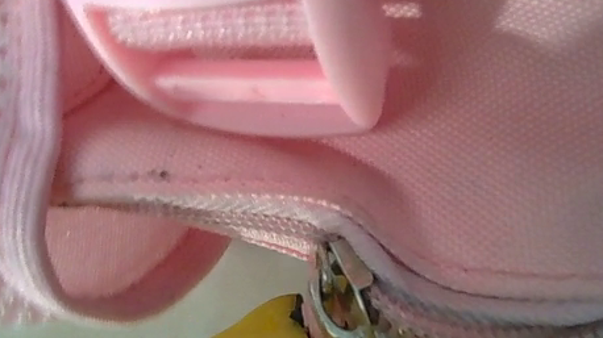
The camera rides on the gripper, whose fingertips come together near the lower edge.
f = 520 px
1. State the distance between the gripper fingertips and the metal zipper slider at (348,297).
The metal zipper slider at (348,297) is 2.4 cm away.
